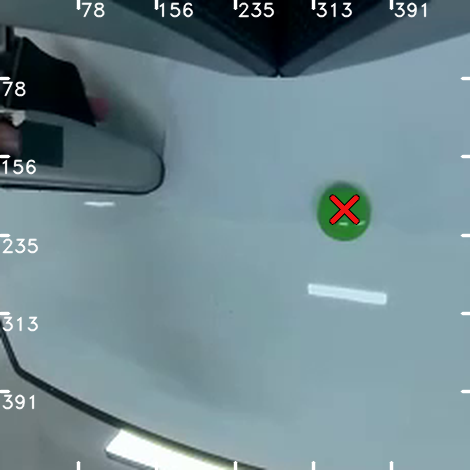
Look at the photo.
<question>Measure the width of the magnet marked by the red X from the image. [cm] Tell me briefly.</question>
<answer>Around 2.9cm across.</answer>
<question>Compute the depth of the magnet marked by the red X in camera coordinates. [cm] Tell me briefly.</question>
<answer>Maybe 16.7cm.</answer>
